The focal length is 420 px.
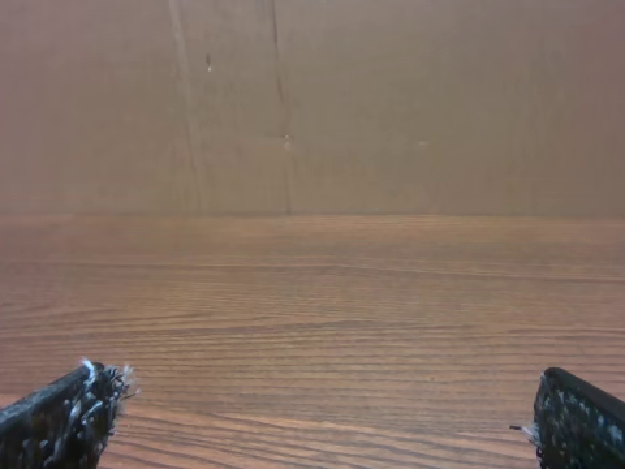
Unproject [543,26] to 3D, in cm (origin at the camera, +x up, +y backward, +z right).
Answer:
(25.2, -49.3, 28.0)

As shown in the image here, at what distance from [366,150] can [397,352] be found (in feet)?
1.061

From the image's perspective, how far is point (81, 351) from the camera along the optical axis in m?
0.404

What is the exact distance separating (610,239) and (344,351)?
1.262 ft

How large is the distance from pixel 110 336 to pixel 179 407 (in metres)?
0.133

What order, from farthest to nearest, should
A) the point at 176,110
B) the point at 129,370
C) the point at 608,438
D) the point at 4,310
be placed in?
the point at 176,110 > the point at 4,310 > the point at 129,370 > the point at 608,438

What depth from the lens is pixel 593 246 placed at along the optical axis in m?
0.497

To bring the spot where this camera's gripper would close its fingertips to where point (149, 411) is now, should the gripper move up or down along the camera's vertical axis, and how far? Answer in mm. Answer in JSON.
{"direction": "down", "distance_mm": 102}

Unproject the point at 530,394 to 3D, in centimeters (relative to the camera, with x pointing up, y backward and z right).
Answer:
(-12.0, -31.0, 16.4)

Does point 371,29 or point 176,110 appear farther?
point 176,110

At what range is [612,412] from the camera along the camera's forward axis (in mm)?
70

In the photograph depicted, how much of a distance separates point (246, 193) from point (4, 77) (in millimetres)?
407

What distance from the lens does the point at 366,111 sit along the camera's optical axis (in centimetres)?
57.7

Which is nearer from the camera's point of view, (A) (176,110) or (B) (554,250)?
(B) (554,250)

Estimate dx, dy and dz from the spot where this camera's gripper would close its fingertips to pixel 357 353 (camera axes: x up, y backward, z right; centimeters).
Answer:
(-6.9, -27.1, 3.5)

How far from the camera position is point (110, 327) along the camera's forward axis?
433 millimetres

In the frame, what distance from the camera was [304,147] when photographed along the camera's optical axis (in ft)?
2.019

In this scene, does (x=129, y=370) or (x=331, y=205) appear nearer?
(x=129, y=370)

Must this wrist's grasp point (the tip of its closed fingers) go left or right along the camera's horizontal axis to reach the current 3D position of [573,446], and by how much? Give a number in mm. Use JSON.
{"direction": "right", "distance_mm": 47}

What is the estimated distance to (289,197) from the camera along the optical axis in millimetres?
652

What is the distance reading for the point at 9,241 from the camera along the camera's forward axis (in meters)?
0.652

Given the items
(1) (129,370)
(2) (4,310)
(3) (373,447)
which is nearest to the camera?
(3) (373,447)

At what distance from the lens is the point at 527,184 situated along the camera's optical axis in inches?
22.68

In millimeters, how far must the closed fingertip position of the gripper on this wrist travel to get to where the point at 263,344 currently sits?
305

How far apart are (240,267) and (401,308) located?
207mm

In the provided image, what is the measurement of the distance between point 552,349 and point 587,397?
1.048ft

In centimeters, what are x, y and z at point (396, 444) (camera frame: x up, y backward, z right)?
(-14.2, -28.3, 5.7)
